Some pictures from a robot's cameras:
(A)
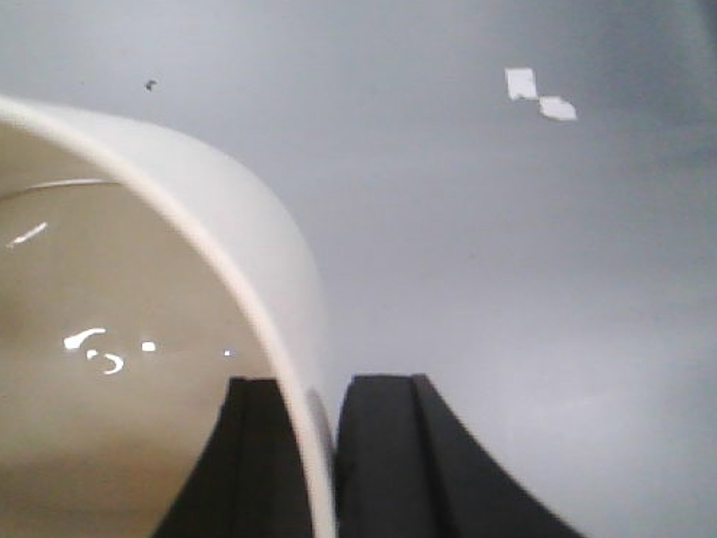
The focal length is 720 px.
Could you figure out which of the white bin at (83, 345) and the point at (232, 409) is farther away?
the white bin at (83, 345)
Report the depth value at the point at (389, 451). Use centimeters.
approx. 9.3 centimeters
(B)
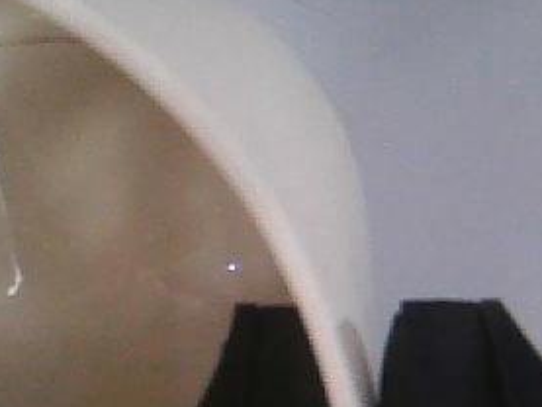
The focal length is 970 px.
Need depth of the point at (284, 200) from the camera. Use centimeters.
approx. 11.7 centimeters
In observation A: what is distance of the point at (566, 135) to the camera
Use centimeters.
approx. 116.6 centimeters
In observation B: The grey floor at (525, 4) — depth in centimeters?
approx. 124.7 centimeters
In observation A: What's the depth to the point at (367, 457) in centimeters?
approx. 9.1 centimeters
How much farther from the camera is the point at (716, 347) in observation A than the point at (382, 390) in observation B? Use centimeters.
107.3 centimeters
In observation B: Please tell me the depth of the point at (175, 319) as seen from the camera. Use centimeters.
approx. 20.8 centimeters
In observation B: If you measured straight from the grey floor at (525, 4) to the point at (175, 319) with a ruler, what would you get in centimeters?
approx. 113.6 centimeters
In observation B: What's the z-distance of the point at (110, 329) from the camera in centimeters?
approx. 21.1 centimeters
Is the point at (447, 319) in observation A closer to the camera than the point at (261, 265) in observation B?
no
